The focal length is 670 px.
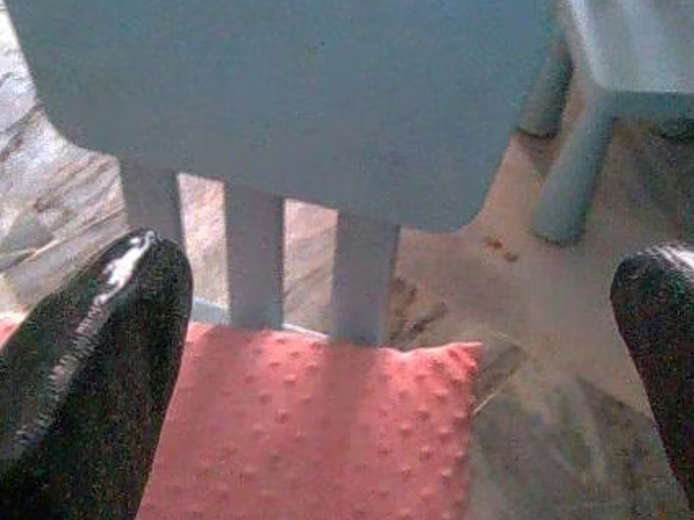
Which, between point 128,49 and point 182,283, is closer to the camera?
point 182,283

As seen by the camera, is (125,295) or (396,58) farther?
(396,58)

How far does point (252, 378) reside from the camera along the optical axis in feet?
1.635

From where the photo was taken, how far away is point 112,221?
111.9 centimetres

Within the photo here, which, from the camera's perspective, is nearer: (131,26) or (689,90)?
(131,26)

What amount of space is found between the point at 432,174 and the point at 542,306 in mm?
630

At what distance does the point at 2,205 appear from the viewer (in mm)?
1146

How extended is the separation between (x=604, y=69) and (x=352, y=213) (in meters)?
0.575

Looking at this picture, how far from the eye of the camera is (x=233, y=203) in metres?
0.521

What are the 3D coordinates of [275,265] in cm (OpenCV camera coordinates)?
(-5.9, 0.6, 55.2)

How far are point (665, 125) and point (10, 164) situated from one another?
1218 millimetres

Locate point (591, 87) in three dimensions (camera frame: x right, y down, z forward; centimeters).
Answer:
(33.0, -23.1, 87.8)

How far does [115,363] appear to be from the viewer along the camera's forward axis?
0.074 meters

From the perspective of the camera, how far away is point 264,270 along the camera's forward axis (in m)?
0.554

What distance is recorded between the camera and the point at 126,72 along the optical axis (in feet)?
1.506

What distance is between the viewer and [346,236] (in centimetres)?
50.1

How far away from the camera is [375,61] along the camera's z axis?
0.395 meters

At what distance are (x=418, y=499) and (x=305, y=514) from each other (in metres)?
0.075

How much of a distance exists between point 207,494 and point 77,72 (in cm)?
31.0

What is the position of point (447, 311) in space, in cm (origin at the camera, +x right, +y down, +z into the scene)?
(15.2, 8.0, 100.1)

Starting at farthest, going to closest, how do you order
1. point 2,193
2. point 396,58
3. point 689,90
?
point 2,193 > point 689,90 > point 396,58

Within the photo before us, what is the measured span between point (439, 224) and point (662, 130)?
0.950 metres

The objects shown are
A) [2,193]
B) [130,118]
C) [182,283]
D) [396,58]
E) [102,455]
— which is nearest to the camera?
[102,455]
